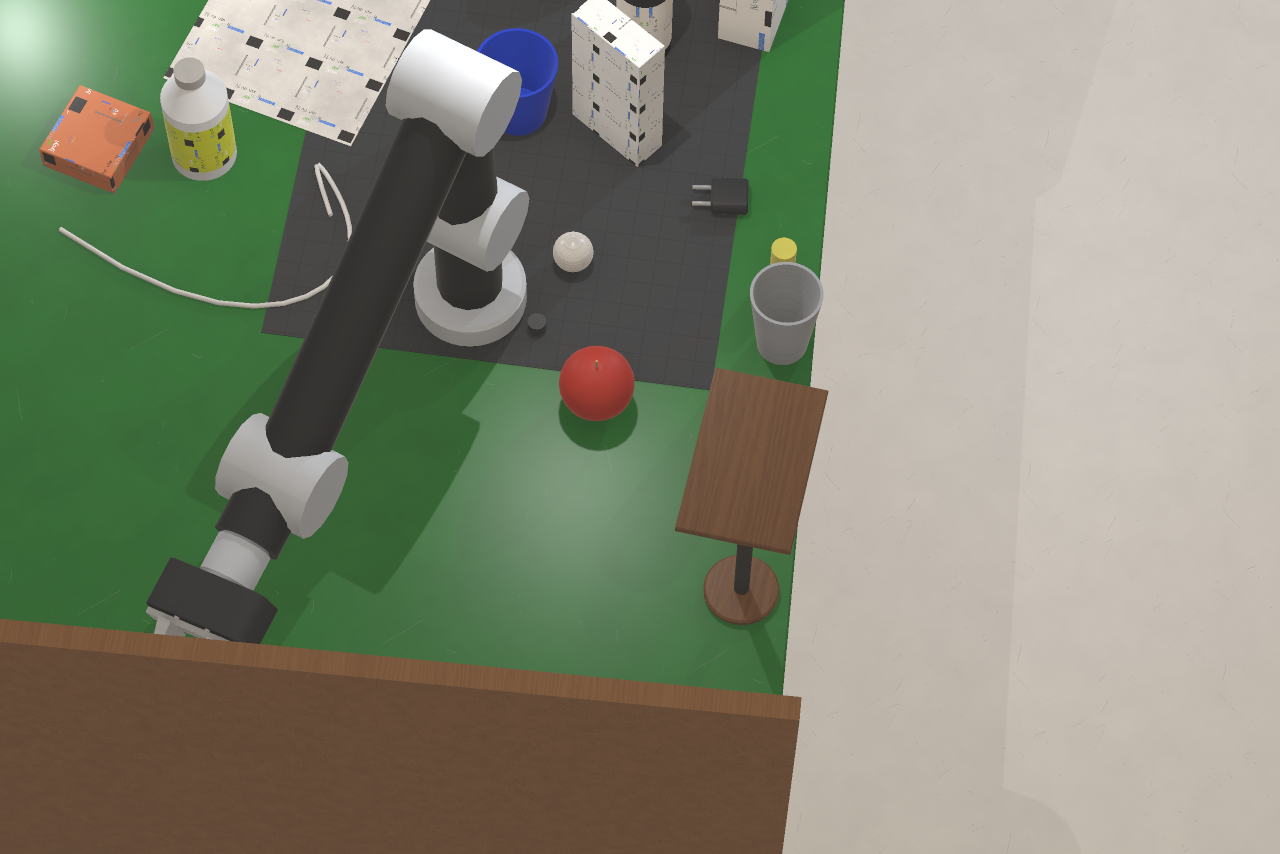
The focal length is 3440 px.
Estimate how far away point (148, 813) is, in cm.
302.4
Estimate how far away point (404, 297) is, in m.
3.380
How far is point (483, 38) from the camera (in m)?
3.526
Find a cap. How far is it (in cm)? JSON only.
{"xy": [536, 324], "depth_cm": 335.2}
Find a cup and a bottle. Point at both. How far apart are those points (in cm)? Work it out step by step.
Cup: at (533, 70), depth ≈ 346.6 cm
Bottle: at (198, 121), depth ≈ 335.1 cm
Offset in the image plane ≈ 32.8 cm
Depth offset = 346.6 - 335.1 = 11.5 cm
Straight-line distance = sqrt(offset in the image plane^2 + depth offset^2) = sqrt(32.8^2 + 11.5^2) = 34.8 cm
